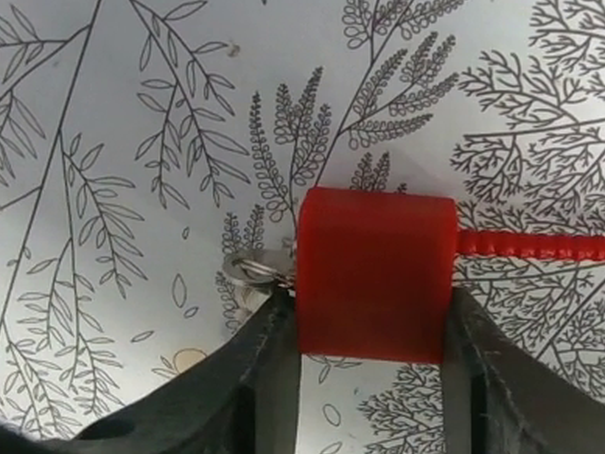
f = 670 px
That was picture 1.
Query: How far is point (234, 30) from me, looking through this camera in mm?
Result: Approx. 132 millimetres
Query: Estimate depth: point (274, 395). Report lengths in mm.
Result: Approx. 109 millimetres
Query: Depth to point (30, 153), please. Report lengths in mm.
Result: Approx. 154 millimetres
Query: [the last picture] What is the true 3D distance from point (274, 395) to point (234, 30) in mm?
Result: Approx. 70 millimetres
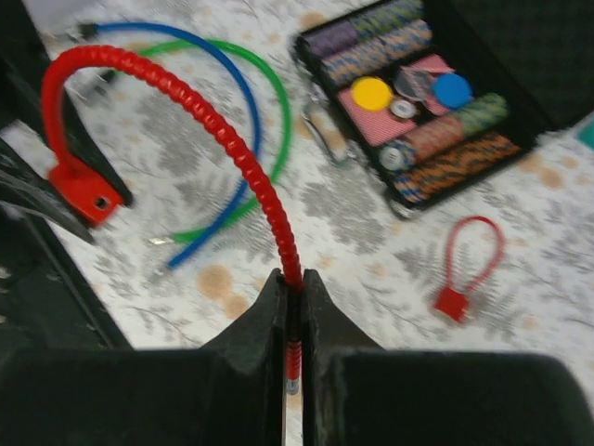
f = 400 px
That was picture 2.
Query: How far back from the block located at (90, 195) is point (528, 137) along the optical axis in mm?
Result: Approx. 306 millimetres
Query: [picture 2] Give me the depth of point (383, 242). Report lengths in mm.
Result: Approx. 485 millimetres
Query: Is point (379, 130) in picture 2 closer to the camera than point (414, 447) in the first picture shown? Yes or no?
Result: No
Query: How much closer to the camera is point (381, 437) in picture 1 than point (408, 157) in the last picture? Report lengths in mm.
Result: 310 millimetres
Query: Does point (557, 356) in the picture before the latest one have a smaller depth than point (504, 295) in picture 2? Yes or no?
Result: Yes
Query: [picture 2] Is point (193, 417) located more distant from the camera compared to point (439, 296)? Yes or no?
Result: No
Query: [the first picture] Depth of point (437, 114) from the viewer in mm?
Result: Approx. 132 millimetres
